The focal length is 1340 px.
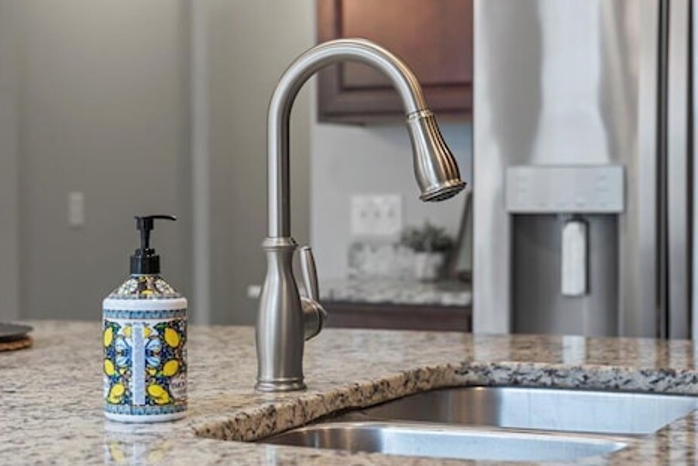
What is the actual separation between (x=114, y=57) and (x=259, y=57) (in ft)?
2.38

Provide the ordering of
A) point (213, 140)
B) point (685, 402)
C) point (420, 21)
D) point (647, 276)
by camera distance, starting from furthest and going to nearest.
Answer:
point (213, 140)
point (420, 21)
point (647, 276)
point (685, 402)

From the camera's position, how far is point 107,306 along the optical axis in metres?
1.27

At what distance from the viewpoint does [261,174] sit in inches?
207

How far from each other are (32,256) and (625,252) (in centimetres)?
201

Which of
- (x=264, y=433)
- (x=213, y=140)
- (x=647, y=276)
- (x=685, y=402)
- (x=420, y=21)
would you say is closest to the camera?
(x=264, y=433)

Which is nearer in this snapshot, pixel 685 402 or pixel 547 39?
pixel 685 402

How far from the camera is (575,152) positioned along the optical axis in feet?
10.4

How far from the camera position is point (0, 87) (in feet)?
13.2

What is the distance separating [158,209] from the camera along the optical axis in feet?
16.4

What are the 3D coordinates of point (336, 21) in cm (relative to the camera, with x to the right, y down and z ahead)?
(-4, -59, 372)

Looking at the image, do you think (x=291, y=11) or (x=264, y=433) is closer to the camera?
(x=264, y=433)

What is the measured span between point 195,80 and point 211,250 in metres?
0.67

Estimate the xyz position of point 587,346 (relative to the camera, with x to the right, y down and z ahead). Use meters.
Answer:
(0.37, 0.17, 2.06)

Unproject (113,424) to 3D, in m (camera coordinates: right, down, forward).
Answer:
(-0.23, 0.19, 1.30)

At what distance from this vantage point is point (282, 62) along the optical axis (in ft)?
17.2

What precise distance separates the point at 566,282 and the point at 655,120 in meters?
0.43

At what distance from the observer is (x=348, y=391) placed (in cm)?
158

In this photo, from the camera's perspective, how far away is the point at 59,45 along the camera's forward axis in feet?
14.4

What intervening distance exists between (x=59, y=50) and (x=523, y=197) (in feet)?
6.17

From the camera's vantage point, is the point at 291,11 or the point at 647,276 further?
the point at 291,11

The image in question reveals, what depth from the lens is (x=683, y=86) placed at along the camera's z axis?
3.07 meters

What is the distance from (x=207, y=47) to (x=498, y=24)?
6.93ft
